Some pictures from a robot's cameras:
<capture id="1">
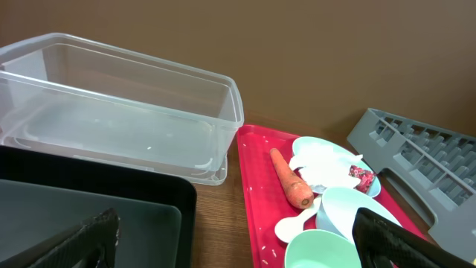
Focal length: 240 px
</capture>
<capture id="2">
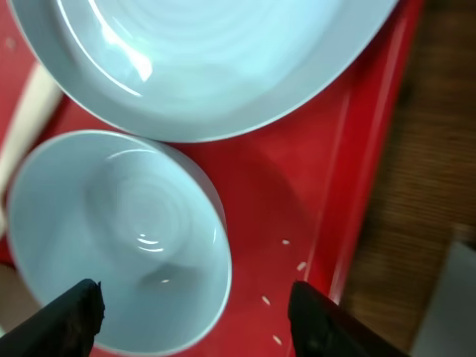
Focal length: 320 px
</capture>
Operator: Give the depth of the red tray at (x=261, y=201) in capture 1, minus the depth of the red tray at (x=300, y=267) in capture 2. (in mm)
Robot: 185 mm
